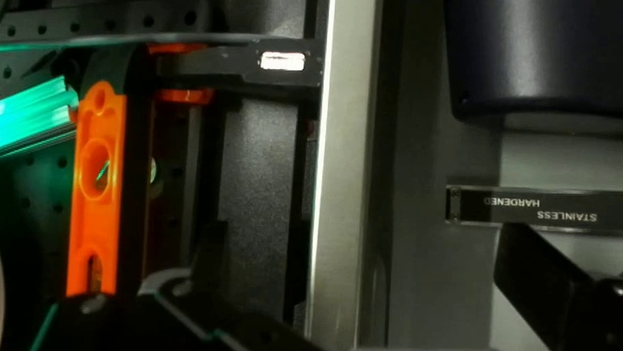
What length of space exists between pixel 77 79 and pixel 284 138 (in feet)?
0.359

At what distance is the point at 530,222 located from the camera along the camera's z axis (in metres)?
0.201

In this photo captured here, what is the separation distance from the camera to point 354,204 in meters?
0.141

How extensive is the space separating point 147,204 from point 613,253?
0.189 m

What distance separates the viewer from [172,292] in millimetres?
108

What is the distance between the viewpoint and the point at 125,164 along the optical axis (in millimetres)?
215

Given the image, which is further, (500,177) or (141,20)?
(141,20)

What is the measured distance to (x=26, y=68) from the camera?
10.67 inches

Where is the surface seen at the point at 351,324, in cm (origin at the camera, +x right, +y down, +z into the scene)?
(1.1, 4.1, 14.1)

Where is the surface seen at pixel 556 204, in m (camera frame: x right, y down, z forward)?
(0.092, 0.011, 0.199)

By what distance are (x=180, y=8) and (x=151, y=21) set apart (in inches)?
0.81

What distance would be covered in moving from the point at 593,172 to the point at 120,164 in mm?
189

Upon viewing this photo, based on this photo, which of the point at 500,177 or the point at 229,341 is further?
the point at 500,177

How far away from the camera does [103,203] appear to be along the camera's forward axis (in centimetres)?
22.2

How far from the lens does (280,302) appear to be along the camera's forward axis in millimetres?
231

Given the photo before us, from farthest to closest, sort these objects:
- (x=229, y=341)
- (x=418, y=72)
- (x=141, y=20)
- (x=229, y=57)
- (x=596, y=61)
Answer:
1. (x=141, y=20)
2. (x=418, y=72)
3. (x=229, y=57)
4. (x=596, y=61)
5. (x=229, y=341)

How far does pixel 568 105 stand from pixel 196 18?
0.546 feet

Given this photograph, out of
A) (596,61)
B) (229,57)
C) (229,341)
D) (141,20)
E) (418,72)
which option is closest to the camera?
(229,341)

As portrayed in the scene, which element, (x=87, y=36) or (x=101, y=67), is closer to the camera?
(x=101, y=67)

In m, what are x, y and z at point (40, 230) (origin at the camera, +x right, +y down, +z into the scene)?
(-0.150, 0.031, 0.267)

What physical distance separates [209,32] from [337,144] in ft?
0.402

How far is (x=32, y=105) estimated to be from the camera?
0.792 ft

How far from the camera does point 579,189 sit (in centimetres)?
20.0
